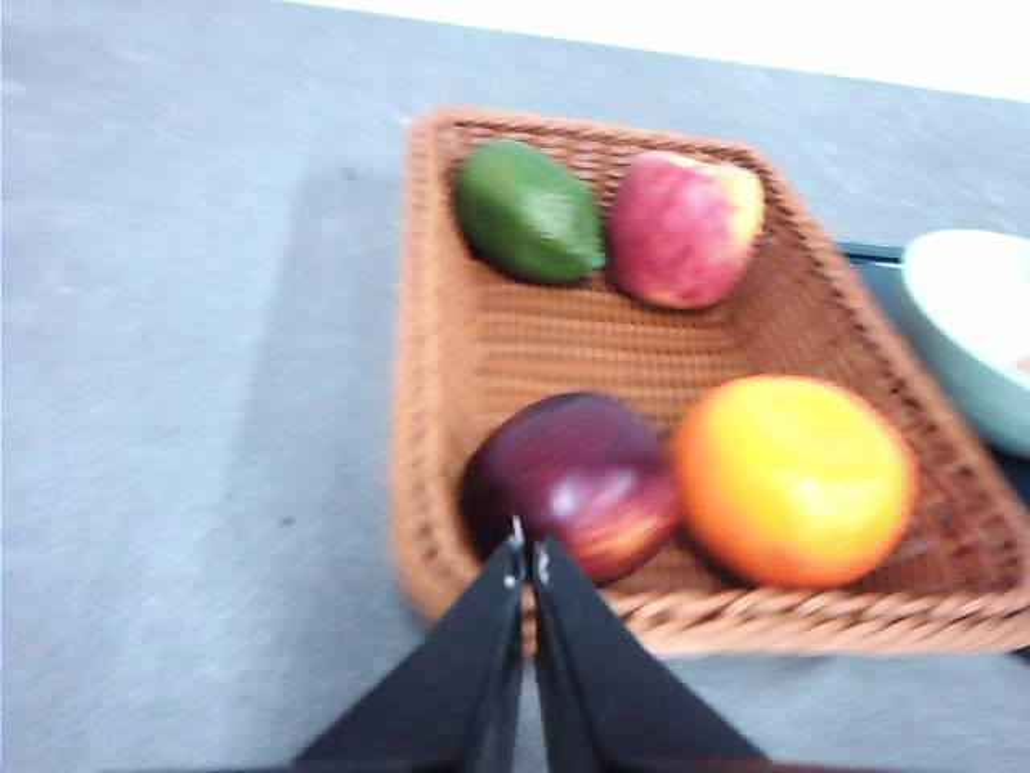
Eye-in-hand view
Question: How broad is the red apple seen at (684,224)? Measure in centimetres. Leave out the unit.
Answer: 6.7

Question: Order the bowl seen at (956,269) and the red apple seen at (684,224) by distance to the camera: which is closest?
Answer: red apple

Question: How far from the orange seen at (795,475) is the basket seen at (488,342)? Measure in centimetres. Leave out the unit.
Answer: 15.6

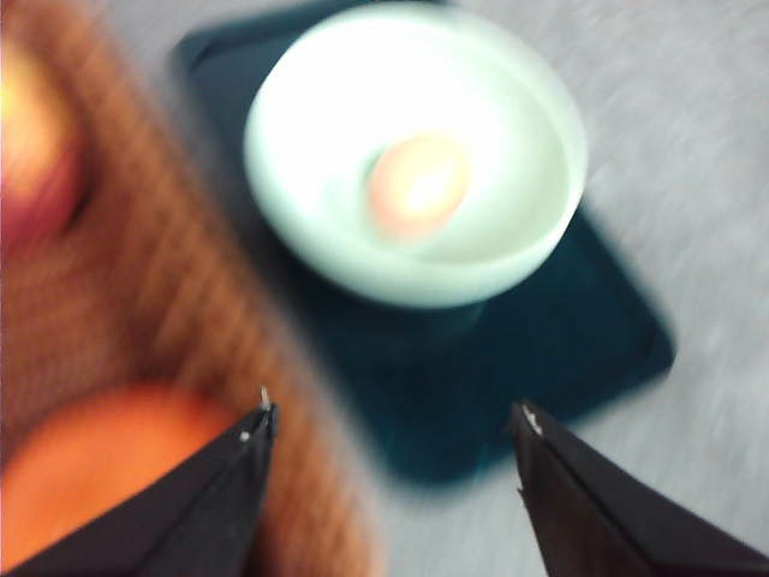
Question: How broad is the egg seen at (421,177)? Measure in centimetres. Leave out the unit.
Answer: 5.0

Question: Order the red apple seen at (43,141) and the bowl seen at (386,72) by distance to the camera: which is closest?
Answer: red apple

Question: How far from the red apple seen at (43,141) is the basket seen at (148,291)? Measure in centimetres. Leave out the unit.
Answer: 6.8

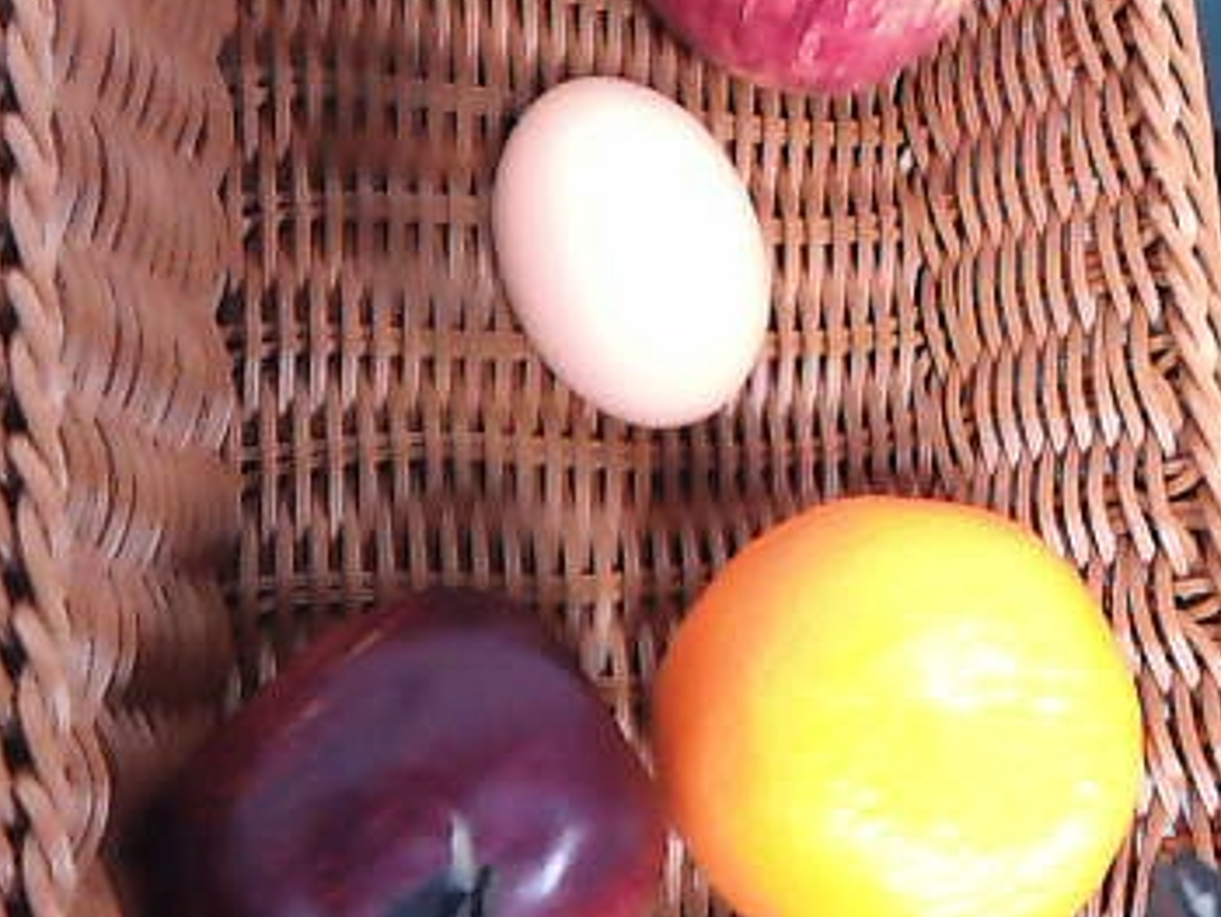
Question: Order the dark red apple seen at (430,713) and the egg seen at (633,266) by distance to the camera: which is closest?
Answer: dark red apple

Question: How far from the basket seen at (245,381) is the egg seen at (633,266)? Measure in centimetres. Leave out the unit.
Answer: 6.9

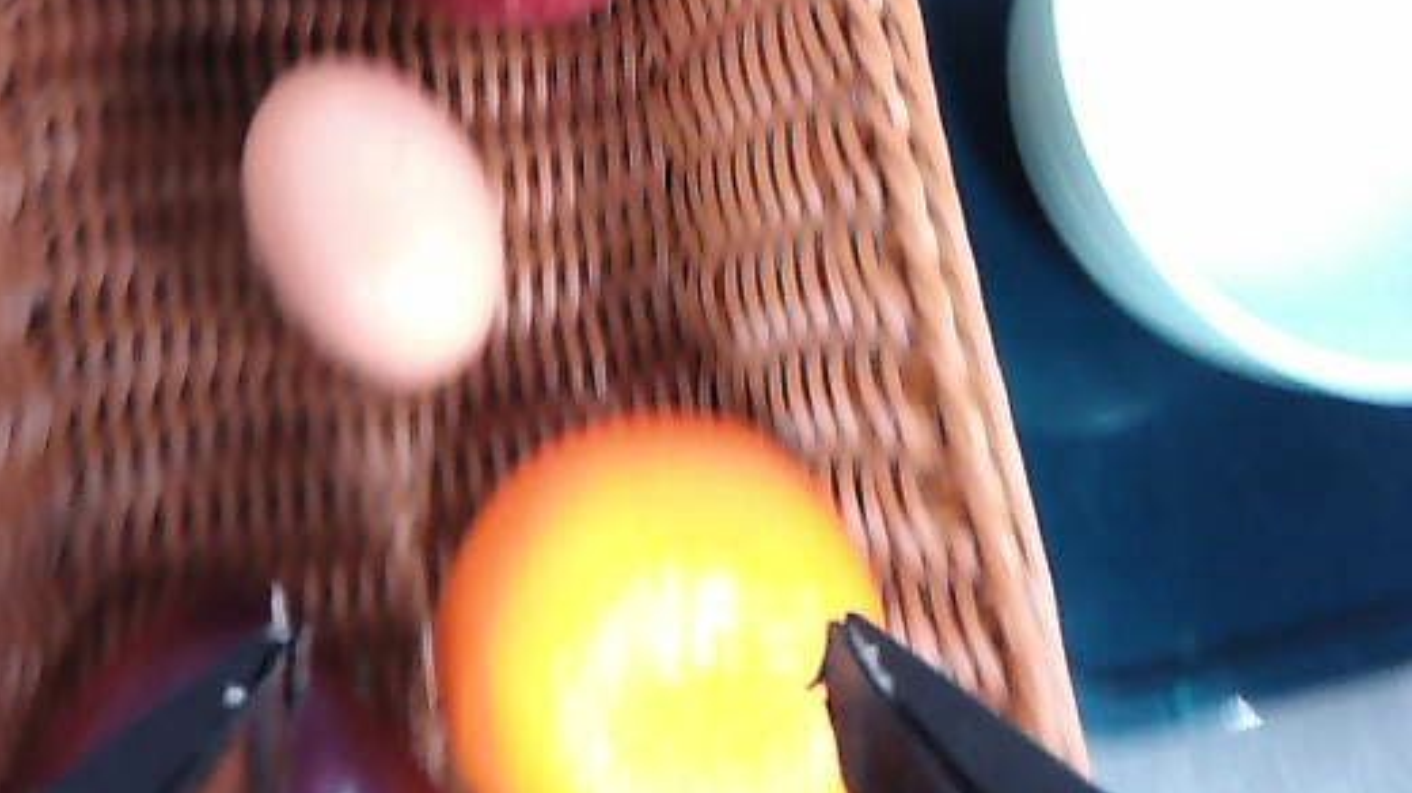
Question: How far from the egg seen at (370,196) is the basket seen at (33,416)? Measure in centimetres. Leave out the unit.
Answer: 7.7

